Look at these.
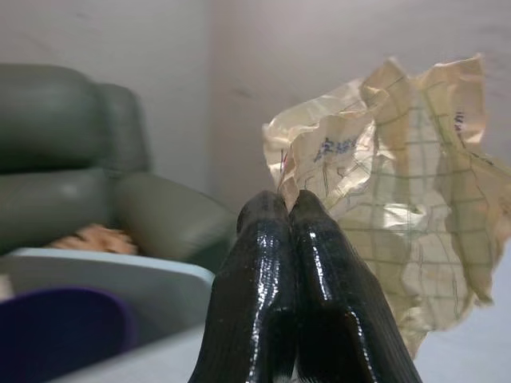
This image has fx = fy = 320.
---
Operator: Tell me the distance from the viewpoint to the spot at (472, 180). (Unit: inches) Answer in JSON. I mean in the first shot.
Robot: {"estimate_in": 5.6}
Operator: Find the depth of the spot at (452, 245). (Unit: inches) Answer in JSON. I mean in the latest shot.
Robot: {"estimate_in": 5.6}
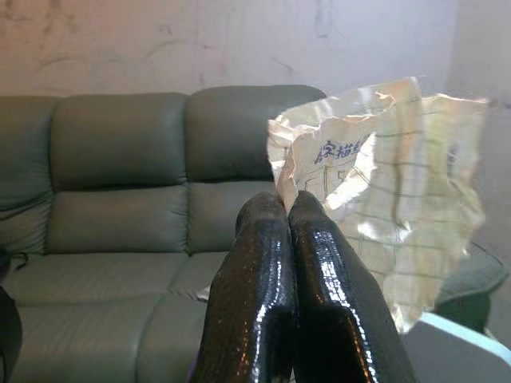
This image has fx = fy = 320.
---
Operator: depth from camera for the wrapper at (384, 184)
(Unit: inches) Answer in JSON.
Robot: {"estimate_in": 5.8}
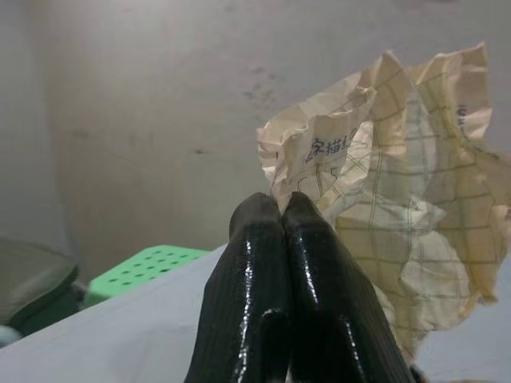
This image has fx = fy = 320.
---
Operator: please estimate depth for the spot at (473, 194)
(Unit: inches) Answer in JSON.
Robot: {"estimate_in": 5.5}
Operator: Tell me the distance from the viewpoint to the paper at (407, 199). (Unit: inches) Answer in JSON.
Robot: {"estimate_in": 5.3}
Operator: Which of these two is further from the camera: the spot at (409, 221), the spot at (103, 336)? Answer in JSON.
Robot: {"estimate": "spot at (103, 336)"}
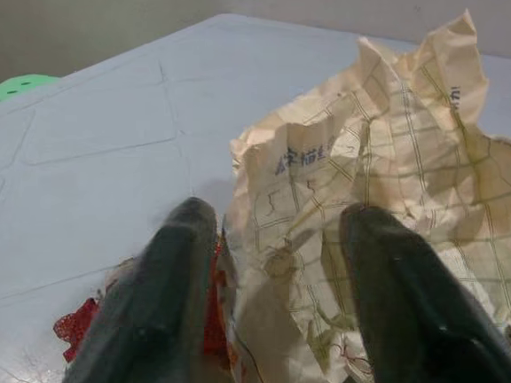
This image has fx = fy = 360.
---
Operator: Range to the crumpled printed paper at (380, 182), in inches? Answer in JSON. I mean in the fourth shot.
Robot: {"estimate_in": 5.3}
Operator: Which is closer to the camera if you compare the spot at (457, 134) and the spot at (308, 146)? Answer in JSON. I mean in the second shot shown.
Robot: {"estimate": "spot at (308, 146)"}
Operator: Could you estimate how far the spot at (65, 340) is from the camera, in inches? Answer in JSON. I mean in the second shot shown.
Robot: {"estimate_in": 29.4}
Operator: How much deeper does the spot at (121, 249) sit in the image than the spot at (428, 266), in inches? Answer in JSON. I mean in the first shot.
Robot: {"estimate_in": 30.4}
